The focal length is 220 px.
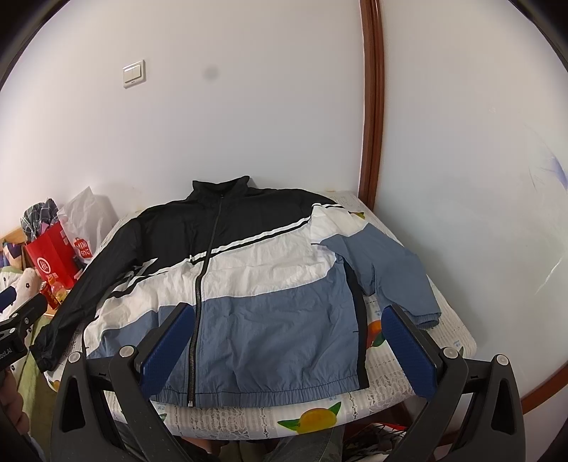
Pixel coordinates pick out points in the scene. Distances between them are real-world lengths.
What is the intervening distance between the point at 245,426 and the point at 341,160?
79.6 centimetres

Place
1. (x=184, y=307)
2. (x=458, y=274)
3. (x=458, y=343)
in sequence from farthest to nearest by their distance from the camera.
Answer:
(x=458, y=274), (x=458, y=343), (x=184, y=307)

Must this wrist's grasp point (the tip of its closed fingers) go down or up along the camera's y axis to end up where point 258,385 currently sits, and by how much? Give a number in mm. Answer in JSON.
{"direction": "down", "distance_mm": 156}

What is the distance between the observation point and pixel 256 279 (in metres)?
0.408

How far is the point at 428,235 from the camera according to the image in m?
0.520

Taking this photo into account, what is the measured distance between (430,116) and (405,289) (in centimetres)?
44.8

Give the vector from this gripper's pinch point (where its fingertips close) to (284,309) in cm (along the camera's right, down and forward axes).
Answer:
(-0.8, 7.7, 22.7)

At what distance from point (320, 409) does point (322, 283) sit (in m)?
0.231

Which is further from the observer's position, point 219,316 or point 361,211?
point 361,211

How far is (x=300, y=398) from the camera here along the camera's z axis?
9.18 inches

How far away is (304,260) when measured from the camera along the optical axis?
0.463 metres

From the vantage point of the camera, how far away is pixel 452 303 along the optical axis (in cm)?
43.1

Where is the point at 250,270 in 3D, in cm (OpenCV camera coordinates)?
(-7.3, 5.5, 41.9)

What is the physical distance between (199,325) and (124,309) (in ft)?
0.595

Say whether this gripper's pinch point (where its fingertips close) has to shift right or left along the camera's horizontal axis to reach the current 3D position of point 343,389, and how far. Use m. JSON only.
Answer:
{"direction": "right", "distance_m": 0.072}

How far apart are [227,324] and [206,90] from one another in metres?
0.656

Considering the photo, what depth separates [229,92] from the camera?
54.4cm

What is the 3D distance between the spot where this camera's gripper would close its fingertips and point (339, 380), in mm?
203

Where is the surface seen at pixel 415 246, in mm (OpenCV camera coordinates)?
(387, 12, 584)

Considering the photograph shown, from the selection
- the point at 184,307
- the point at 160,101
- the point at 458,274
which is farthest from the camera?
the point at 160,101

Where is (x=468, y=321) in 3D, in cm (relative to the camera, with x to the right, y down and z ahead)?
(43.8, 19.3, 36.9)

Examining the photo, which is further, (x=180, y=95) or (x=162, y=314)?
(x=180, y=95)

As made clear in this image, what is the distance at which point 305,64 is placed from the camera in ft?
1.713

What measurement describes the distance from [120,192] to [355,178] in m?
0.914

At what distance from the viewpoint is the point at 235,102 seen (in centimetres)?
56.7

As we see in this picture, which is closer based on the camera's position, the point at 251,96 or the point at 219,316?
the point at 219,316

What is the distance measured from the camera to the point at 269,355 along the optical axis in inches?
11.05
